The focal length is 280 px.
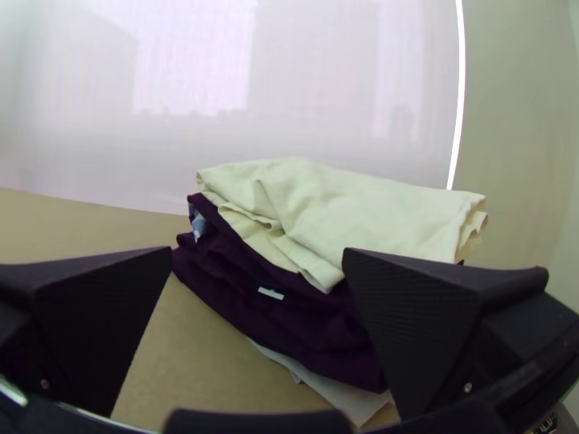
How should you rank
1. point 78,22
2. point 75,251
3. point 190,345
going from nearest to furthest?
point 190,345 < point 75,251 < point 78,22

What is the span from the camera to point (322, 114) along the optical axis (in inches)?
24.78

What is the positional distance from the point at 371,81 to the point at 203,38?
1.415 ft

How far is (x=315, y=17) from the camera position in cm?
54.5

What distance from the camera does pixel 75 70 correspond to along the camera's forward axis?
509mm

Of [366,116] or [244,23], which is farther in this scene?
[366,116]

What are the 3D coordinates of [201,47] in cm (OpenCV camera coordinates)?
(-20.5, -40.3, 54.6)

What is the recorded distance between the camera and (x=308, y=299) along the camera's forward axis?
20.1 cm

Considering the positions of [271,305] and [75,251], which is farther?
[75,251]

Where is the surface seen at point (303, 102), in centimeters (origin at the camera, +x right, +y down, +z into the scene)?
(3.7, -27.0, 61.6)

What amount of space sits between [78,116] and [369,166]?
2.638ft

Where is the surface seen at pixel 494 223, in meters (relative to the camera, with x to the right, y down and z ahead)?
(0.741, 0.050, 0.791)

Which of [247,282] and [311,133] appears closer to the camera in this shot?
[247,282]

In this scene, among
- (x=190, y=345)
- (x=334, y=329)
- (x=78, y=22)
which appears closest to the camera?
(x=334, y=329)

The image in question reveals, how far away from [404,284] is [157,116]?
0.680 meters

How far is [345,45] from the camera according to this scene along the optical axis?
57.6cm

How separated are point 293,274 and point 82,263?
15.8cm

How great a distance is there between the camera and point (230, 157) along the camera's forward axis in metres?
0.642

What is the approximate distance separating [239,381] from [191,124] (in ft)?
1.885

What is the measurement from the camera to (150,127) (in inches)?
23.48

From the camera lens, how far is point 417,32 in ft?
1.881

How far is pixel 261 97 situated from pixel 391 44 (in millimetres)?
376

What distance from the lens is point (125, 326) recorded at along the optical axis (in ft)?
0.222
